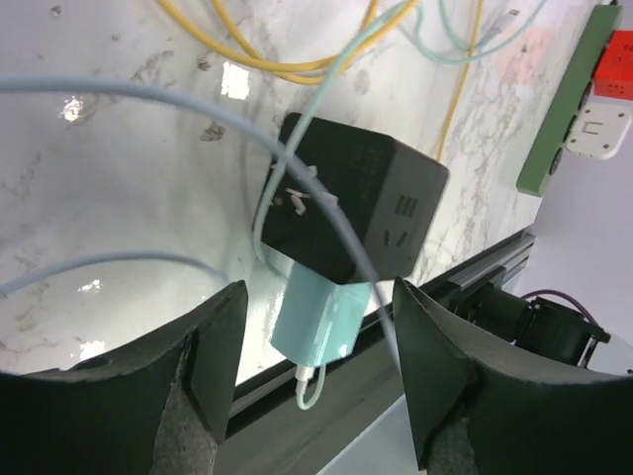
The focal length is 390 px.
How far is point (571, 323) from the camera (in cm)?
44.7
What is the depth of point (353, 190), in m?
0.149
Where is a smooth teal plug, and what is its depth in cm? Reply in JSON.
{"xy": [316, 321], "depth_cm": 16.9}
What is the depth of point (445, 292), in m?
0.455
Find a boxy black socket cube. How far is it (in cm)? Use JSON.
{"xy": [346, 212], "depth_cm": 15.1}
